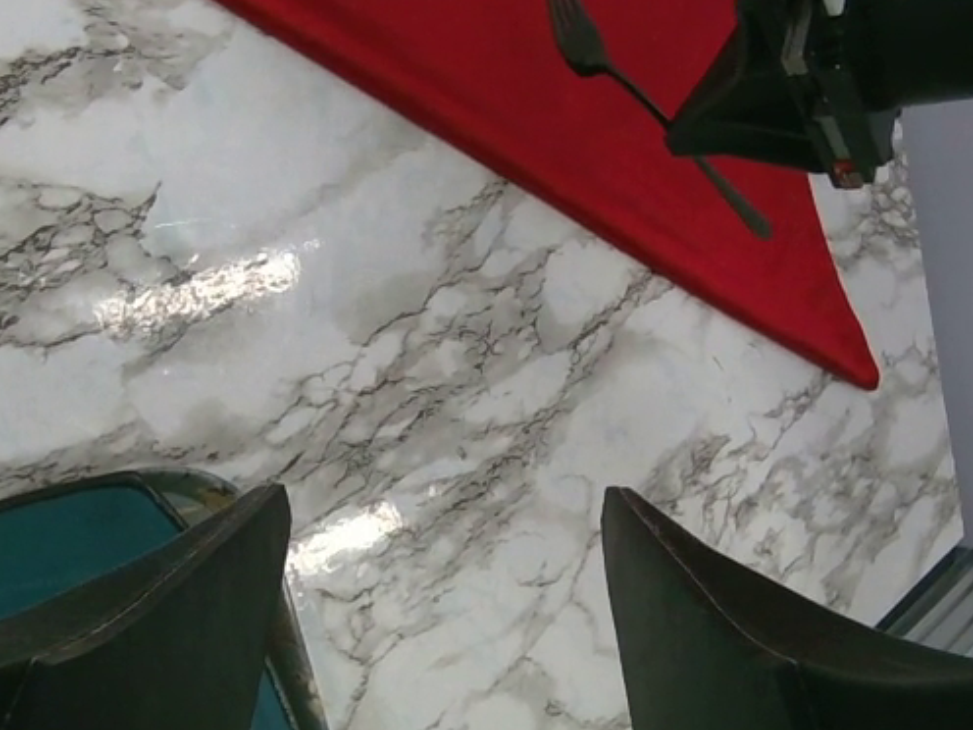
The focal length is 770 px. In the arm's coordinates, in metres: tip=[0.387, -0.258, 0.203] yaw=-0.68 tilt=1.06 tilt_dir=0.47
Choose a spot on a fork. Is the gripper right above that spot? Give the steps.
Fork: pixel (577, 36)
Going straight down, the gripper lands at: (198, 474)
Gap right in the image ~ 0.137 m
Gap up in the image ~ 0.183 m
Image right, in the arm's axes = (cos(yaw), sin(yaw)) = (cos(-0.68), sin(-0.68)) = (0.778, -0.629)
Image up, in the arm's axes = (-sin(yaw), cos(yaw)) = (0.629, 0.778)
Move = gap right * image right + gap up * image up = 0.137 * (0.778, -0.629) + 0.183 * (0.629, 0.778) = (0.222, 0.056) m
Goal = tip + move = (0.387, -0.258) + (0.222, 0.056) = (0.609, -0.202) m
Distance to move = sqrt(0.222**2 + 0.056**2) = 0.229 m
Lined up (within 0.02 m)? 0.229 >= 0.02, so no
